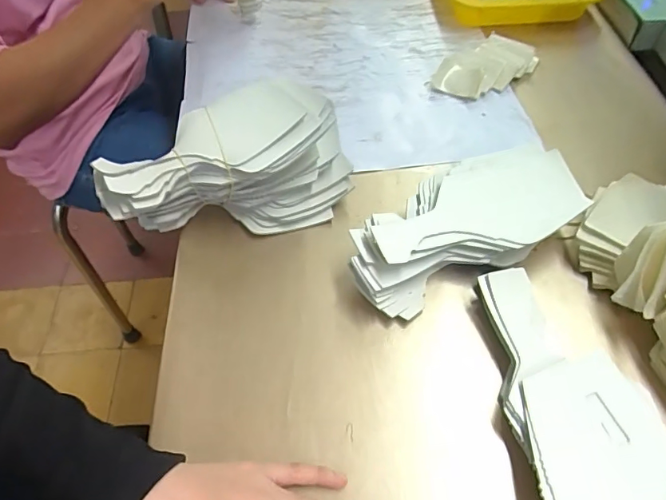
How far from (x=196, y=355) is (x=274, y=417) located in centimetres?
8.5

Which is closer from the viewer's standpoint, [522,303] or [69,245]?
[522,303]

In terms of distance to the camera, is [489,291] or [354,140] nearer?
[489,291]

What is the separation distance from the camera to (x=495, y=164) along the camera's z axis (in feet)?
1.43

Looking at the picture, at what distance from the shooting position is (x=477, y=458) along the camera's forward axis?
1.105ft

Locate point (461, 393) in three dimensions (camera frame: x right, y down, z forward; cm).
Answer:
(9.6, 10.7, 36.0)

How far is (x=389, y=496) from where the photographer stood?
1.056 feet

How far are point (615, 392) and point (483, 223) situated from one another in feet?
0.50

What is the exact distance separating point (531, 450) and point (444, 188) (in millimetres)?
217

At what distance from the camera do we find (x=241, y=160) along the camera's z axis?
406 mm

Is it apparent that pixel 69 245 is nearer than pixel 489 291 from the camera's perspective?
No

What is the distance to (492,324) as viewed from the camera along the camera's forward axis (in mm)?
386

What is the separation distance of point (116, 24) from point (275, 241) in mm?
323

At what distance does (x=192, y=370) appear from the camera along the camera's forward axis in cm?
39.3

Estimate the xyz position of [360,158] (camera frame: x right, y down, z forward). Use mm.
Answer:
(28, -93, 495)

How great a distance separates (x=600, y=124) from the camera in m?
0.52

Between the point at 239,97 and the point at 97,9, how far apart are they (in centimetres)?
22.5

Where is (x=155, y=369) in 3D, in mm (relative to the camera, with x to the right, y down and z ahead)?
(-414, 278, 1129)

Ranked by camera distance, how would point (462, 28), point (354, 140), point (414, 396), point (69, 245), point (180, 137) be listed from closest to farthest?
1. point (414, 396)
2. point (180, 137)
3. point (354, 140)
4. point (462, 28)
5. point (69, 245)

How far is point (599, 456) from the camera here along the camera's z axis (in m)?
0.31

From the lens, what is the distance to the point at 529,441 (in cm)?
31.5

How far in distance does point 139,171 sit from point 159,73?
1.435 ft

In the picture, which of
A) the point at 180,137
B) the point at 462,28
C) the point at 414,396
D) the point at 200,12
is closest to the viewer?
the point at 414,396
